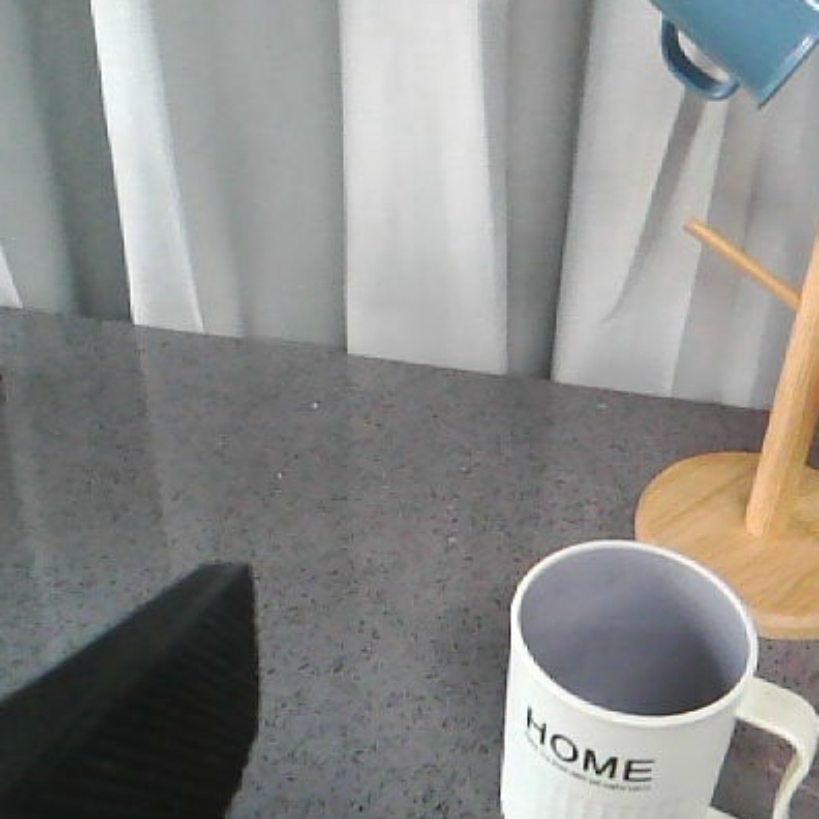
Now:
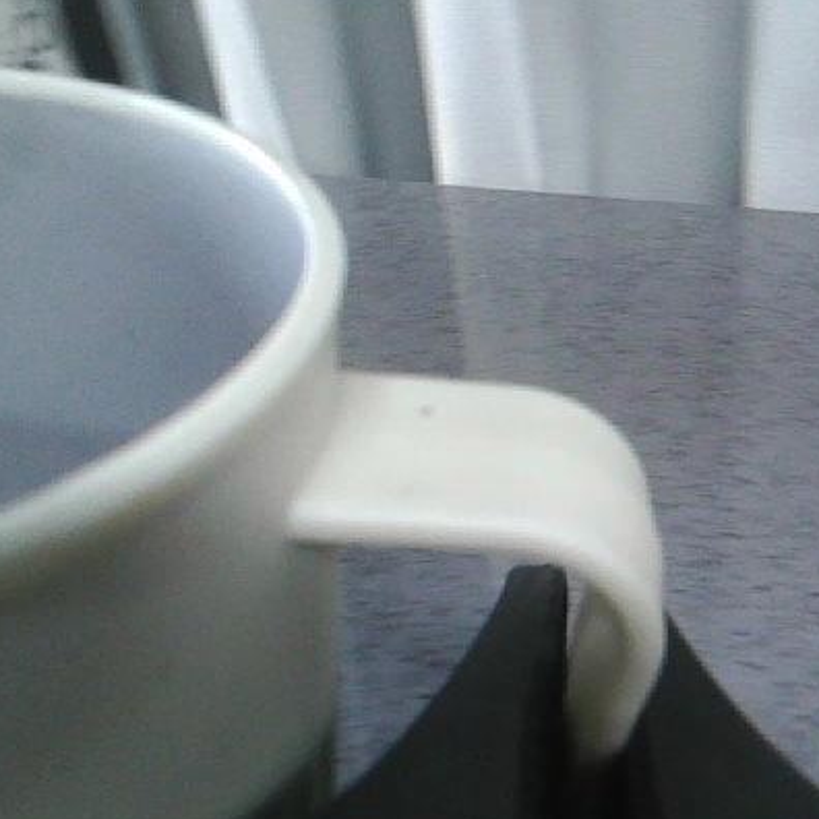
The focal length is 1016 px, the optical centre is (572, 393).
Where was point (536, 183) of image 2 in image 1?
[201, 324]
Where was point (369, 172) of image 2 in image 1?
[81, 305]
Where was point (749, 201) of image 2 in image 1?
[348, 344]
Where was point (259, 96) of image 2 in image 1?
out of view
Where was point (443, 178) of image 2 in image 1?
[133, 319]
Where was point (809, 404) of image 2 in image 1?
[336, 496]
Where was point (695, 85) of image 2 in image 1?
[310, 270]
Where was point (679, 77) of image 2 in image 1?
[299, 264]
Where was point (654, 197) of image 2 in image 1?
[288, 336]
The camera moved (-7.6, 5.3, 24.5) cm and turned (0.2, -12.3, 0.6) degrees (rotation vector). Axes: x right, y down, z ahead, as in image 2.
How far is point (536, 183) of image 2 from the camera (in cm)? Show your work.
In image 1: (201, 324)
Lens distortion: small
Corrected for the turn = (201, 324) rotated by (-0.2, 12.3, -0.6) degrees = (433, 334)
Shift in y = 334 − 183 = 151 px
Pixels from centre = 334 − 393 = -59 px
Depth = (focal length × move down − pixels from centre × move ahead) / shift = (1016 × 5.3 − (-59) × 24.5) / 151 = (5384.8 − (-1445.5)) / 151 = 6830.3 / 151 = 45.2 cm
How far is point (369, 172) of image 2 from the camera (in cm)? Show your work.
In image 1: (81, 305)
Lens distortion: small
Corrected for the turn = (81, 305) rotated by (-0.2, 12.3, -0.6) degrees = (328, 319)
Shift in y = 319 − 172 = 147 px
Pixels from centre = 319 − 393 = -74 px
Depth = (focal length × move down − pixels from centre × move ahead) / shift = (1016 × 5.3 − (-74) × 24.5) / 147 = (5384.8 − (-1813)) / 147 = 7197.8 / 147 = 49.0 cm
